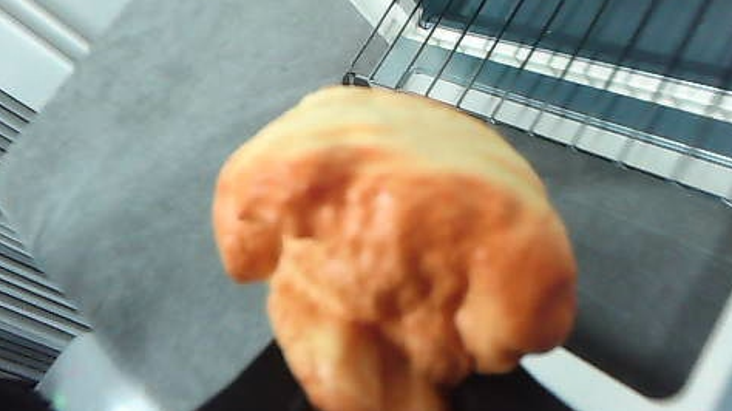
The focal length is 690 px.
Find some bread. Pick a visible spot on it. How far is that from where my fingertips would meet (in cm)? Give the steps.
Where the fingertips would meet: pixel (385, 301), depth ≈ 12.3 cm
Bread: pixel (391, 266), depth ≈ 7.8 cm
Forward = object depth - fingertip depth = 7.8 - 12.3 = -4.5 cm
Right of the fingertips ≈ 0.0 cm
Down from the fingertips ≈ -1.5 cm
Straight-line distance = √(forward² + right² + down²) = √((-4.5)² + 0.0² + (-1.5)²) = 4.7 cm
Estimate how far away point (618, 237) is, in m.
0.355
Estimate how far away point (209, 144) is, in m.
0.592
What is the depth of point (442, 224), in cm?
8.0
